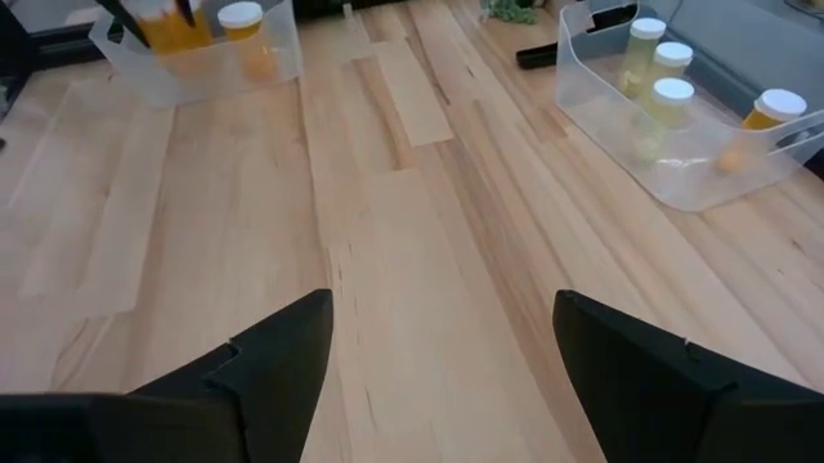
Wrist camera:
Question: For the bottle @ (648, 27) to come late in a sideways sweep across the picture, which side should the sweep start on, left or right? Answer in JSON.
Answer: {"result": "left"}

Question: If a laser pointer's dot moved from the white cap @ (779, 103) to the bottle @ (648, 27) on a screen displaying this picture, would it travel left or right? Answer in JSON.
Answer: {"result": "left"}

